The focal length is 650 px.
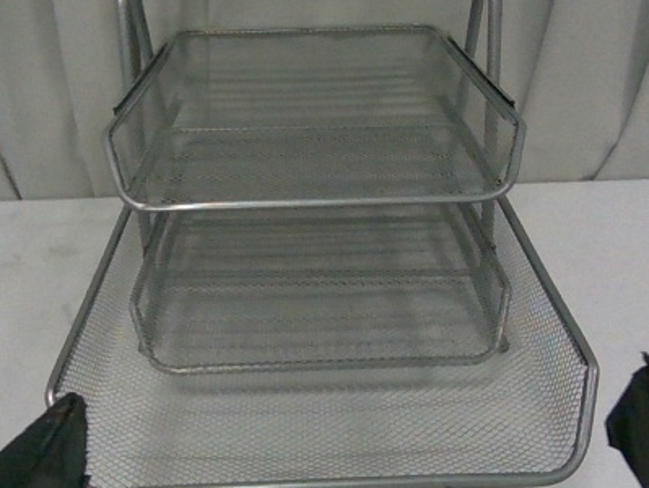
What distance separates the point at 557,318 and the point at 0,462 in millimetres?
293

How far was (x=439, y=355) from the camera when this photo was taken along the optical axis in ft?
1.623

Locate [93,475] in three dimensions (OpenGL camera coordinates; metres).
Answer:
(-0.101, -0.102, -0.275)

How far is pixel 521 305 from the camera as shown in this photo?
0.363 metres

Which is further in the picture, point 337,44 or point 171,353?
point 337,44

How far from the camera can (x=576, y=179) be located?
768 mm

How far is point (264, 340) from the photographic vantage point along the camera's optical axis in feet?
1.671

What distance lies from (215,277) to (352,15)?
0.289 meters

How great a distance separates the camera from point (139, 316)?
39.5cm

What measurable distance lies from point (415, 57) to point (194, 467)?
0.496 meters

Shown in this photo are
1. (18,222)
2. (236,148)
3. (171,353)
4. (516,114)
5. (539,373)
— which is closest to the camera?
(539,373)

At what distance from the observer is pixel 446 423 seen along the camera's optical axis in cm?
30.8

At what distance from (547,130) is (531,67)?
0.074m

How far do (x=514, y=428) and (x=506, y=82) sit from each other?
47.1 cm

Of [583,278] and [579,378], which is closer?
[579,378]

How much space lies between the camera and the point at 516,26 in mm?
654

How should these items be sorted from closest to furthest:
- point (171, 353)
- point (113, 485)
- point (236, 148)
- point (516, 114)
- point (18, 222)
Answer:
point (113, 485)
point (516, 114)
point (171, 353)
point (236, 148)
point (18, 222)

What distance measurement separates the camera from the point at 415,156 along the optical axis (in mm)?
556

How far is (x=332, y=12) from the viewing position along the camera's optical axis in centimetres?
63.6

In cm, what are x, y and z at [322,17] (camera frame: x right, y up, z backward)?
(-0.2, 22.3, -63.8)

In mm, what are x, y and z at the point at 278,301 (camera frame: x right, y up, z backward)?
(-39, -49, -551)

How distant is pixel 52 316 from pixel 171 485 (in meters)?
0.322
